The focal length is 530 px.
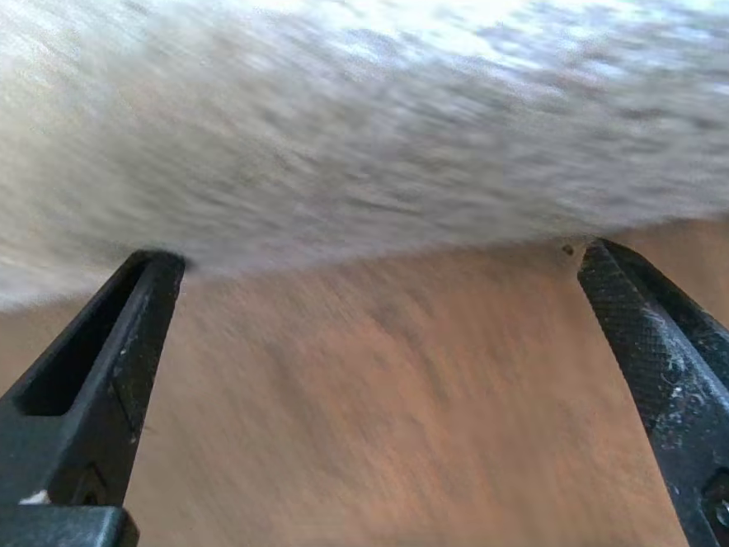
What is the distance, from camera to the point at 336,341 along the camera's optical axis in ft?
0.542

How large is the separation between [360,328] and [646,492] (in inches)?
3.63

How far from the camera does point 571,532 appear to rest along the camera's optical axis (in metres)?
0.156

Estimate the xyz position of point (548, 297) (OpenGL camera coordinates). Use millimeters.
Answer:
(49, -6, -144)

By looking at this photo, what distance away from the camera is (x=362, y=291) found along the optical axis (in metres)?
0.159

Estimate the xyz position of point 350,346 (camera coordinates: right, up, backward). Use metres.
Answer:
(-0.004, -0.023, -0.164)

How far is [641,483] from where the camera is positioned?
0.150m

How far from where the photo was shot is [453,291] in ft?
0.496

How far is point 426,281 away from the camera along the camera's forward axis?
15.2 centimetres

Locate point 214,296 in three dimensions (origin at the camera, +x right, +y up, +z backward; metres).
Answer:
(-0.049, -0.007, -0.172)

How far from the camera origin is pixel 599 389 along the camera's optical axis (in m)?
0.146

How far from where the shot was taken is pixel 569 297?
0.469ft

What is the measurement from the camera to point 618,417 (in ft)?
0.481
